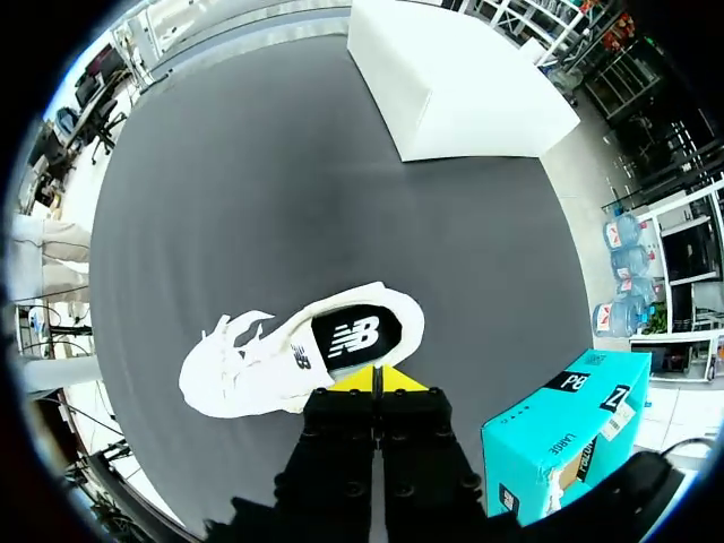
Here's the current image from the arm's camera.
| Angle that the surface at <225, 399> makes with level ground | 18 degrees |
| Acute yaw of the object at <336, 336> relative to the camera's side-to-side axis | 19 degrees |
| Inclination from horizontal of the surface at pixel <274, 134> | 0 degrees |
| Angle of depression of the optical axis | 80 degrees |
